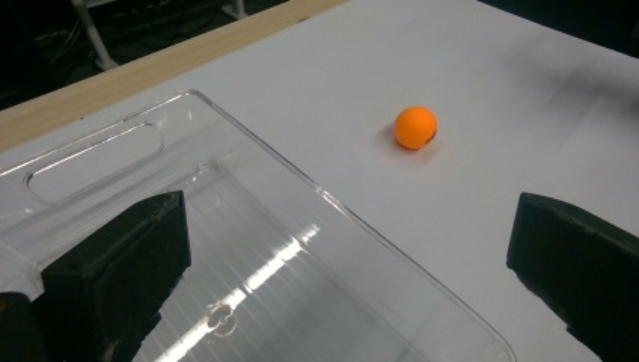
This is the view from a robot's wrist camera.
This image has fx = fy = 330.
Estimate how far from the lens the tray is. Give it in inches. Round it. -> Approx. 9 inches.
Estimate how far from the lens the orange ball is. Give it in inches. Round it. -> Approx. 12 inches.
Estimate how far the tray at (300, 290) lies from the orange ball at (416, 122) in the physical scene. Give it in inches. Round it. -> Approx. 7 inches.
